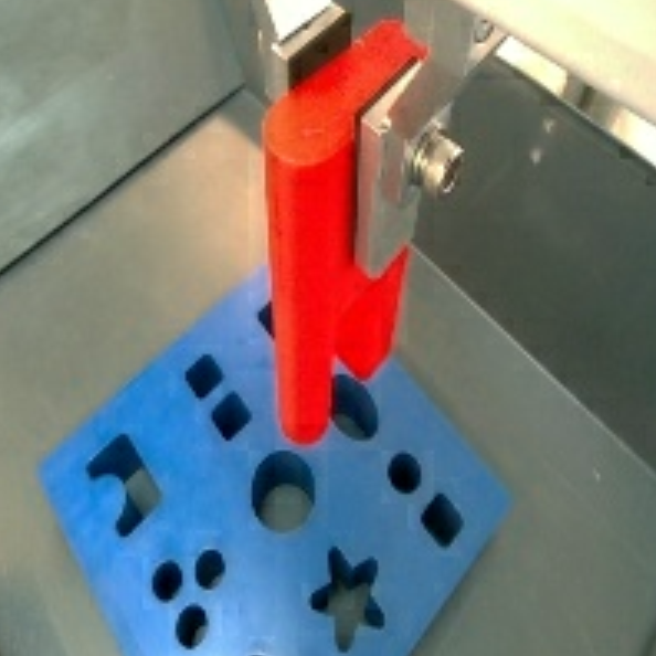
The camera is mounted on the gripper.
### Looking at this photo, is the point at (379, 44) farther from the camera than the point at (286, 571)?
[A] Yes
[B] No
[B]

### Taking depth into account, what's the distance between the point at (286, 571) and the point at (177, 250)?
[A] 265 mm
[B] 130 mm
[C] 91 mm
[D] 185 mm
[A]

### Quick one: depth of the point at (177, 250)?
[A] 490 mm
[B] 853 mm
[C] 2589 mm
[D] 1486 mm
[A]

